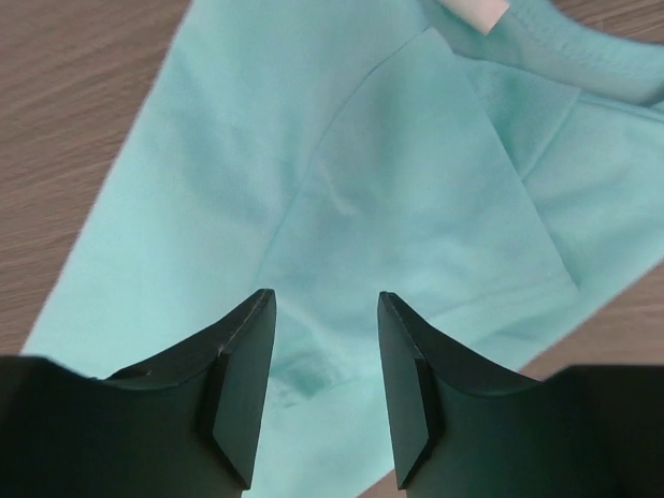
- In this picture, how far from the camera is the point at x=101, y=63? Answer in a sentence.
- The range from the camera to the point at x=101, y=63 is 0.213 m.
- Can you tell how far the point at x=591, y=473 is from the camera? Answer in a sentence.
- From the viewpoint of this photo, the point at x=591, y=473 is 0.034 m away.
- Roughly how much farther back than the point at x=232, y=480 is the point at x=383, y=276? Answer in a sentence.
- Seen from the camera, the point at x=383, y=276 lies further off than the point at x=232, y=480 by about 0.121 m.
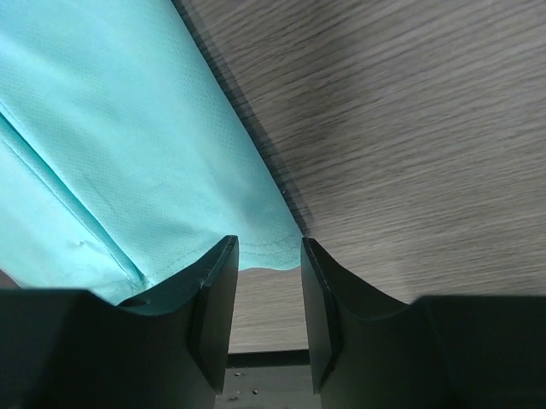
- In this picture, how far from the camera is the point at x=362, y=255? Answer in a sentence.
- The range from the camera to the point at x=362, y=255 is 0.173 m.
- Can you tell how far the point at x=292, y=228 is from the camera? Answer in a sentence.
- From the viewpoint of this photo, the point at x=292, y=228 is 0.165 m away.
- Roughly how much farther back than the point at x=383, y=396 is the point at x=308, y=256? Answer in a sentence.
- Seen from the camera, the point at x=308, y=256 lies further off than the point at x=383, y=396 by about 0.070 m.
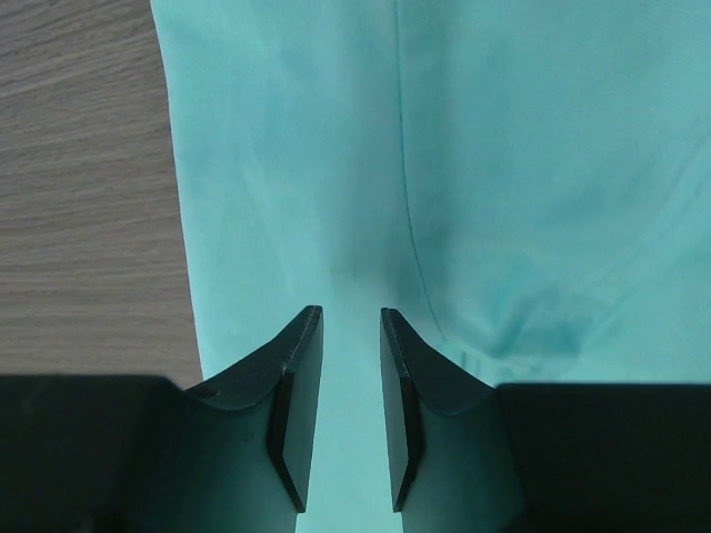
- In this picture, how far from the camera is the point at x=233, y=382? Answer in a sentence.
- The range from the camera to the point at x=233, y=382 is 0.081 m.
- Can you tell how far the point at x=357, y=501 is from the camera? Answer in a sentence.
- From the viewpoint of this photo, the point at x=357, y=501 is 0.223 m away.
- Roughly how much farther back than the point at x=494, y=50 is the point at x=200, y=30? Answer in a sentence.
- Seen from the camera, the point at x=200, y=30 lies further off than the point at x=494, y=50 by about 0.023 m.
